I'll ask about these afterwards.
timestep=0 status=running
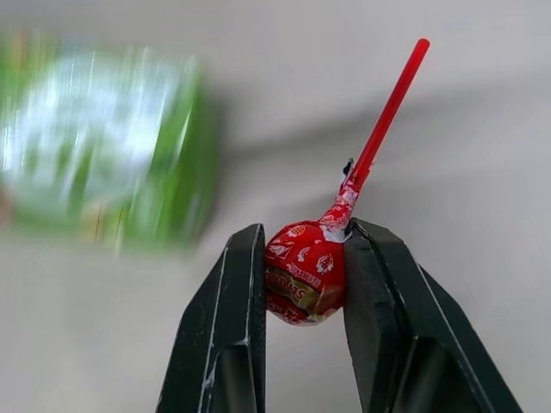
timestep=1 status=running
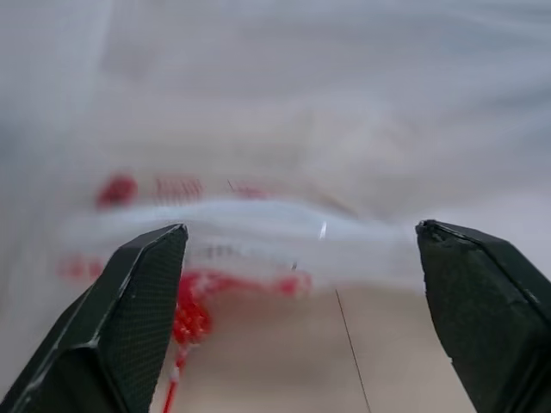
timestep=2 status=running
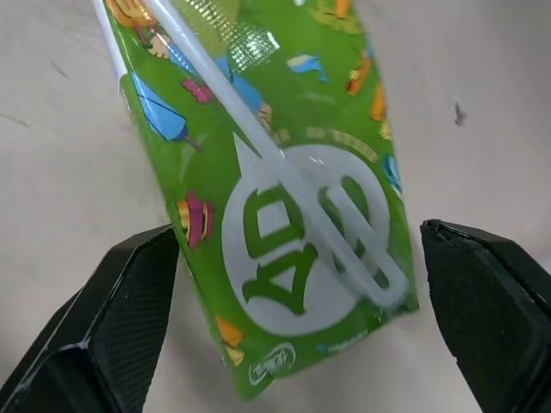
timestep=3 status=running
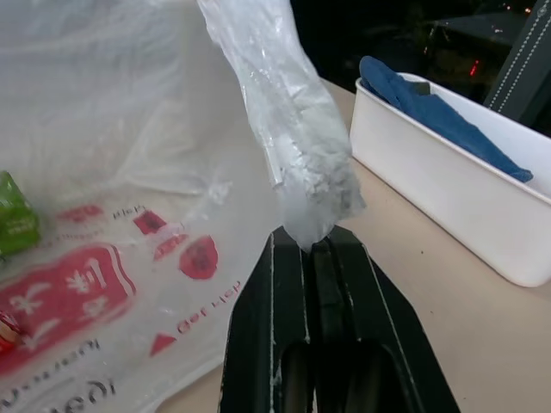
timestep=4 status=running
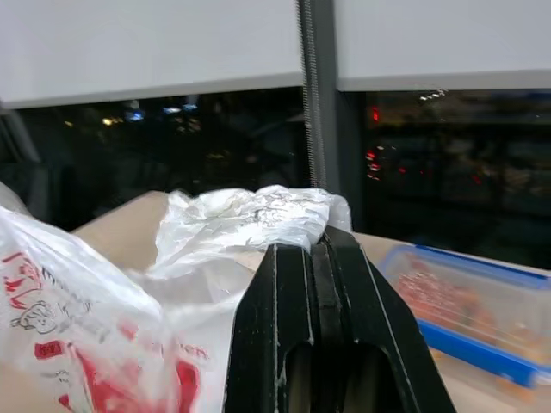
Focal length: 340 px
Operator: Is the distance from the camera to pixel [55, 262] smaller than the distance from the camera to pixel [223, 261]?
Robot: no
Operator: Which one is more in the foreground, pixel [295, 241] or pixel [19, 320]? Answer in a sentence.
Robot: In this photo, of pixel [295, 241] and pixel [19, 320], the one closer to the camera is pixel [295, 241].
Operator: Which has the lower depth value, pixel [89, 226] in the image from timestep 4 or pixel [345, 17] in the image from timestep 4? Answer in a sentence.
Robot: The nearer to the camera, of pixel [89, 226] in the image from timestep 4 and pixel [345, 17] in the image from timestep 4, is pixel [345, 17] in the image from timestep 4.
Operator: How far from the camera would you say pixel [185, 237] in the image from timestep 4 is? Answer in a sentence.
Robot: Seen from the camera, pixel [185, 237] in the image from timestep 4 lies at a depth of 6.5 inches.
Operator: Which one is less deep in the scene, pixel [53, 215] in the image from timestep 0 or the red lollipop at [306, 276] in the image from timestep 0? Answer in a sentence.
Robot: Measured from the camera, the closer of pixel [53, 215] in the image from timestep 0 and the red lollipop at [306, 276] in the image from timestep 0 is the red lollipop at [306, 276] in the image from timestep 0.
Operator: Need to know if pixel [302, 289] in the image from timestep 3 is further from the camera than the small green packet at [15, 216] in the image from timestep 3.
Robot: no
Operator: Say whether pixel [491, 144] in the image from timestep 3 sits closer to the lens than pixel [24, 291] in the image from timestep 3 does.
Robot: no
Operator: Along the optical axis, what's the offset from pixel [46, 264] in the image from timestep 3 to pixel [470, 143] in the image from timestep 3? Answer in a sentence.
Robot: Depth-wise, pixel [470, 143] in the image from timestep 3 exceeds pixel [46, 264] in the image from timestep 3 by 2.8 inches.
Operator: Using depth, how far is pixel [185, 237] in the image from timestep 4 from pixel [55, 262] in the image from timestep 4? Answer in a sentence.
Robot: Pixel [55, 262] in the image from timestep 4 lies at a distance from pixel [185, 237] in the image from timestep 4 of about 3.5 inches.
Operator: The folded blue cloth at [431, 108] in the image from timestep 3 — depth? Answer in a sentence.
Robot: The distance between the camera and the folded blue cloth at [431, 108] in the image from timestep 3 comes out to 13.9 inches.
